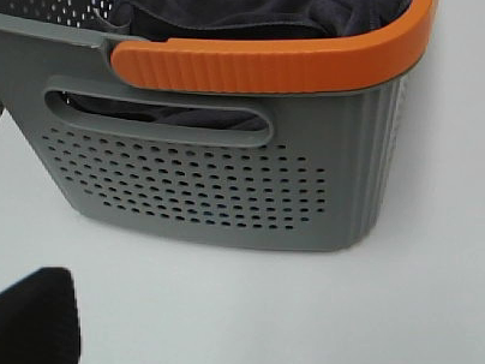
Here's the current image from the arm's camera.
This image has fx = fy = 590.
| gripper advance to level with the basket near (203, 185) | 220 mm. |
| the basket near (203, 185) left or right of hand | Left. |
